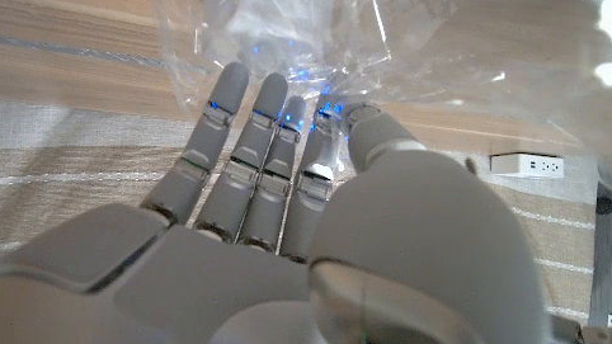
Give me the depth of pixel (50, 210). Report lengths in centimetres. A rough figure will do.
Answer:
42 centimetres.
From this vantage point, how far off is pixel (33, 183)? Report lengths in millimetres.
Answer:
413 millimetres.
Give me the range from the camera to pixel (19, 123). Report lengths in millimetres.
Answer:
413 millimetres.
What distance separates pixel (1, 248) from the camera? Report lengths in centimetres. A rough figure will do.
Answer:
39 centimetres.
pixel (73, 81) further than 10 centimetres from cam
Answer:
Yes.
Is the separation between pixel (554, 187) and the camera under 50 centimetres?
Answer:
No.
